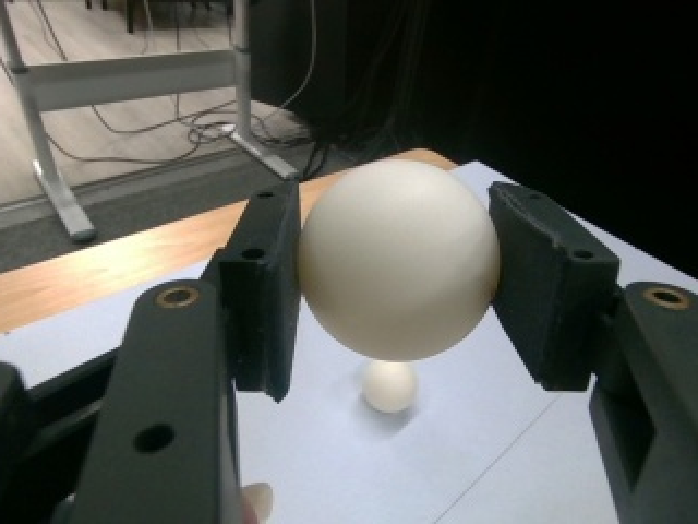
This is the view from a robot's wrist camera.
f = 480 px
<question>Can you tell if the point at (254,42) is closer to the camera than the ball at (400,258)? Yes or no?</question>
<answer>No</answer>
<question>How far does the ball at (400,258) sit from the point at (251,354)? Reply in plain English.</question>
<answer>Straight-line distance, the point at (251,354) to the ball at (400,258): 35 mm.</answer>
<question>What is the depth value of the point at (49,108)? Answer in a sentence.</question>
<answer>From the viewpoint of this photo, the point at (49,108) is 1558 mm away.</answer>
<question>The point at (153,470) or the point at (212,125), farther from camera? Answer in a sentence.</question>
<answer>Of the point at (153,470) and the point at (212,125), the one sitting further away is the point at (212,125).</answer>
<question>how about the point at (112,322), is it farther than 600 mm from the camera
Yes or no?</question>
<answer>No</answer>
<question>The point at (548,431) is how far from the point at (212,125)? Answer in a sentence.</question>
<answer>The point at (212,125) and the point at (548,431) are 2196 mm apart.</answer>
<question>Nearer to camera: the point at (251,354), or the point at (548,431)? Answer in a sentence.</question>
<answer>Of the point at (251,354) and the point at (548,431), the camera is closer to the point at (251,354).</answer>
